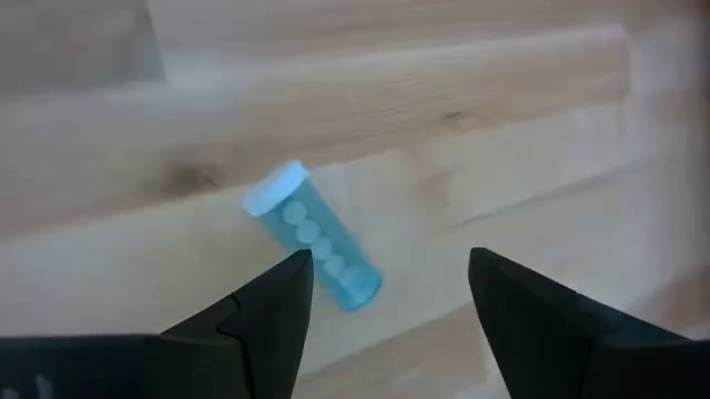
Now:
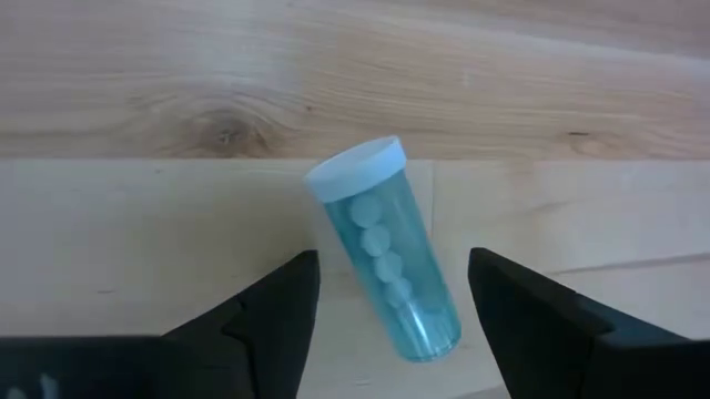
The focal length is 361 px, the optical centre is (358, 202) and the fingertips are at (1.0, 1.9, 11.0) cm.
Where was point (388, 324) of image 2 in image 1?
[330, 289]
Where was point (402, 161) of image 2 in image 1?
[303, 174]
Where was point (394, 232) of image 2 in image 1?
[320, 222]
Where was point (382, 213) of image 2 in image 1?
[307, 211]
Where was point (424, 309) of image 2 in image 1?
[355, 274]
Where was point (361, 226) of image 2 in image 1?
[292, 224]
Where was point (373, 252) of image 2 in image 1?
[305, 240]
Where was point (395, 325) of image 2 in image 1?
[335, 289]
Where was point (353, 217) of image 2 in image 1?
[285, 219]
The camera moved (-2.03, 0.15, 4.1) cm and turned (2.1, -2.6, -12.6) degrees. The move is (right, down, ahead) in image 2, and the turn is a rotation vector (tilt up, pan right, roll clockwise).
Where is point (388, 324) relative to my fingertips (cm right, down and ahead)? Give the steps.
In image 1: (330, 289)
Lens distortion: small
Corrected for the turn = (330, 289) rotated by (-2.1, 2.6, 12.6) degrees = (326, 296)
Shift in x = 326 - 388 = -62 px
Pixels from centre = 326 - 358 = -32 px
Depth = (focal length × move right - pixels from centre × move ahead) / shift = (361 × (-2.03) - (-32) × 4.1) / (-62) = (-732.83 - (-131.2)) / (-62) = -601.63 / (-62) = 9.7 cm
Right of the camera = (x - centre x) × depth / focal length = (388 - 358) × 9.7 / 361 = 0.8 cm
Down from the camera = (y - centre y) × depth / focal length = (324 - 202) × 9.7 / 361 = 3.3 cm
From the fingertips = (right, down, depth) - fingertips = (0.8, 3.3, 9.7) - (1.0, 1.9, 11.0) = (-0.2, 1.4, -1.3) cm
Between the fingers? yes
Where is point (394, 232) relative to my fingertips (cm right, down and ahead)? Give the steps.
In image 1: (320, 222)
Lens distortion: small
Corrected for the turn = (320, 222) rotated by (-2.1, 2.6, 12.6) degrees = (331, 228)
Shift in x = 331 - 394 = -63 px
Pixels from centre = 331 - 358 = -27 px
Depth = (focal length × move right - pixels from centre × move ahead) / shift = (361 × (-2.03) - (-27) × 4.1) / (-63) = (-732.83 - (-110.7)) / (-63) = -622.13 / (-63) = 9.9 cm
Right of the camera = (x - centre x) × depth / focal length = (394 - 358) × 9.9 / 361 = 1.0 cm
Down from the camera = (y - centre y) × depth / focal length = (232 - 202) × 9.9 / 361 = 0.8 cm
From the fingertips = (right, down, depth) - fingertips = (1.0, 0.8, 9.9) - (1.0, 1.9, 11.0) = (0.0, -1.1, -1.1) cm
Between the fingers? maybe
